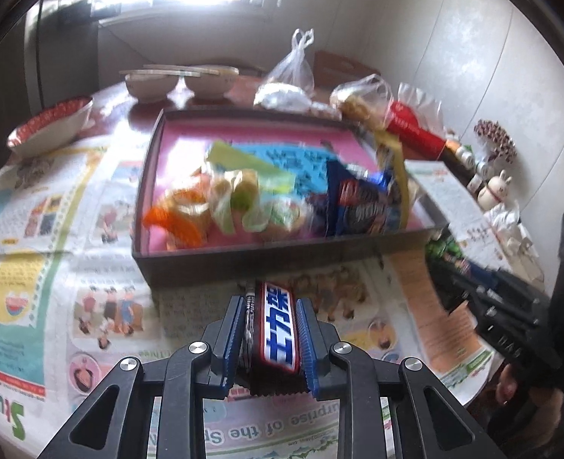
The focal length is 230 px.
The chocolate bar at (279, 326) is how far from the camera (millimeters)? No need to be exact. Use a full sentence.

From where the picture was taken, the chocolate bar at (279, 326) is about 101 millimetres away.

Give the depth of the point at (404, 364) relative to the camera. (in millimeters) No need to be exact. Use a full sentence.

Along the camera's viewing axis, the point at (404, 364) is 62 millimetres out.

How far is the grey tray at (277, 260) from me, looking through this camera (millimeters)? No need to be exact. Use a full sentence.

The camera sees the grey tray at (277, 260) at a depth of 153 millimetres.

Measure the chocolate bar at (279, 326) to the grey tray at (277, 260), straight line. (in millimeters) No need to be exact. Use a full sentence.

The grey tray at (277, 260) lies at a distance from the chocolate bar at (279, 326) of about 58 millimetres.

how far away is the point at (302, 174) from the camera in this shot
(in millimeters) No need to be exact. Use a full sentence.

From where the picture was taken, the point at (302, 174) is about 250 millimetres away.

